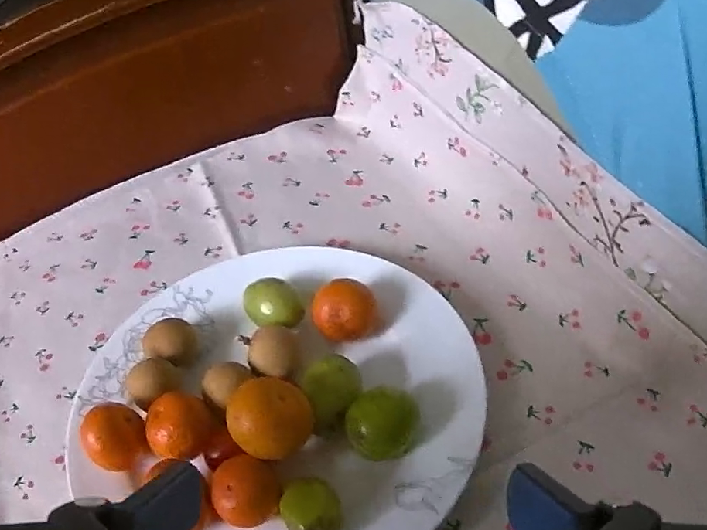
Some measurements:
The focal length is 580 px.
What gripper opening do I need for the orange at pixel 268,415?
35 millimetres.
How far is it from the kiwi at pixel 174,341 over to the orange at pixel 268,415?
87 millimetres.
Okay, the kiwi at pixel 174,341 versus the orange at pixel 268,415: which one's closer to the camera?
The orange.
